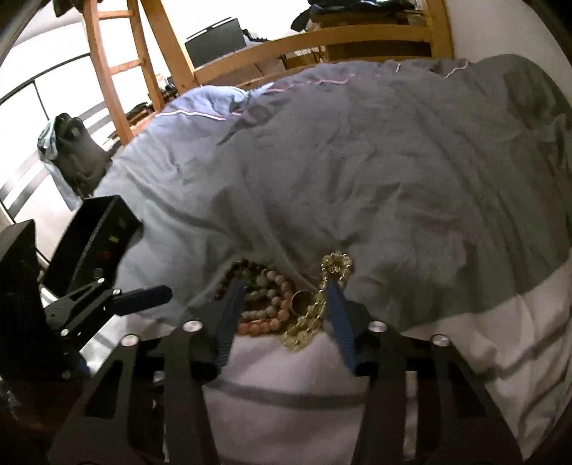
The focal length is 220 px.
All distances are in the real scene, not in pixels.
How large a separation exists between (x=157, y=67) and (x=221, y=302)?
99.59 inches

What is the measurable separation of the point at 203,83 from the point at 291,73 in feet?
1.214

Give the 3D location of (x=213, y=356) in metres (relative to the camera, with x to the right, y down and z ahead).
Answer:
(-0.026, 0.044, 0.066)

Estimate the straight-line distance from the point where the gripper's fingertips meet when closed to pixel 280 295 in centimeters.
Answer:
3.4

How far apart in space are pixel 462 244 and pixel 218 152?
1.007 ft

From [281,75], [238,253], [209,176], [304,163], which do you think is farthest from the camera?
[281,75]

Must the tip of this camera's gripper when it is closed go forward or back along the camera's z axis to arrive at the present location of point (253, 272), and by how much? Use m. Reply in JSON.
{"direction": "forward", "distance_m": 0.045}

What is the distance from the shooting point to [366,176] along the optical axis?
202 mm

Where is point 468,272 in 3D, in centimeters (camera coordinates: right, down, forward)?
(11.8, 2.7, 10.6)

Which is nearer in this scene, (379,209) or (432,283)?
(432,283)

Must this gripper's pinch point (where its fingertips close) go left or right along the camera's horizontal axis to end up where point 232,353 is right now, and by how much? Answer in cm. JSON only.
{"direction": "left", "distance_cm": 3.9}

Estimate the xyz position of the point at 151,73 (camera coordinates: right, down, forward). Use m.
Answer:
(-0.572, -0.664, 0.619)

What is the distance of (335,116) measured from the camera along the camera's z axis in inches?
11.92

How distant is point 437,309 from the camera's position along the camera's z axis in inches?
3.97

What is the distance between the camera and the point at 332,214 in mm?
187

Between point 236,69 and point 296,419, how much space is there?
98.2cm

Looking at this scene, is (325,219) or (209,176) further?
(209,176)

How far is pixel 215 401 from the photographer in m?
0.102

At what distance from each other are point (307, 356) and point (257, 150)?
0.862ft

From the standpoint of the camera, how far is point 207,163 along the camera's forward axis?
0.301 m

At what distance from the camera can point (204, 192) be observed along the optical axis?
24.1cm

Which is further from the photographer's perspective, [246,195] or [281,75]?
[281,75]

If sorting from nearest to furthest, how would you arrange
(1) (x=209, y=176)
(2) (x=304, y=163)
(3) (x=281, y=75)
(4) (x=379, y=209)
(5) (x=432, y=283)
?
(5) (x=432, y=283) < (4) (x=379, y=209) < (2) (x=304, y=163) < (1) (x=209, y=176) < (3) (x=281, y=75)

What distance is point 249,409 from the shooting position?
96 millimetres

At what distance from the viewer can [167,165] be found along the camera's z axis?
14.25 inches

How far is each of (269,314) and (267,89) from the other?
0.499 meters

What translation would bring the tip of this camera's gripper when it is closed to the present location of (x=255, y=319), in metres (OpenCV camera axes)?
(-0.024, 0.028, 0.023)
